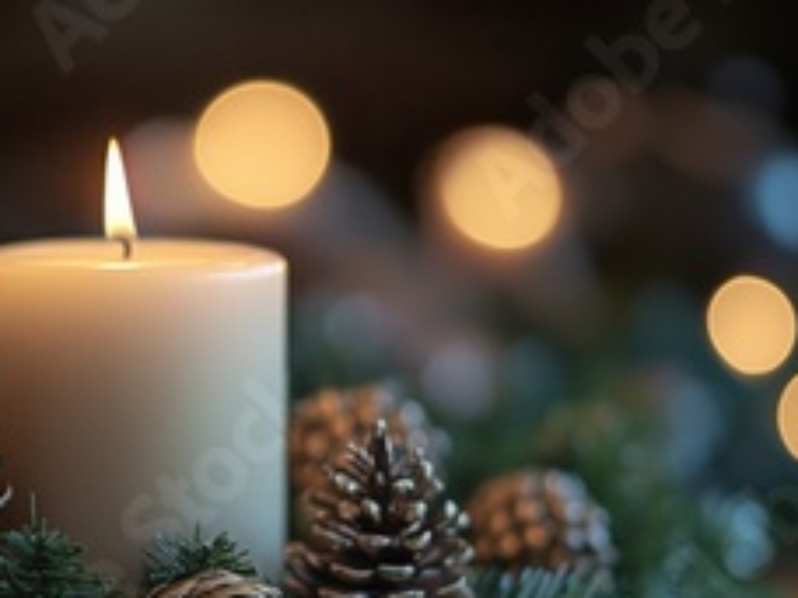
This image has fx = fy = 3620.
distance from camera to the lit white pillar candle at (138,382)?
83.3cm
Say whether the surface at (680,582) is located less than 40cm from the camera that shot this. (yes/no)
no
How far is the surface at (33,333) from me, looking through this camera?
83.3cm
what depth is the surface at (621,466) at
96.8cm
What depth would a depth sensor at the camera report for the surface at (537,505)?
91.7cm
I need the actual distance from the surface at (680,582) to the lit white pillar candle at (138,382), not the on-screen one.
18.2cm
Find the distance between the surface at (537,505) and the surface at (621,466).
5.9cm
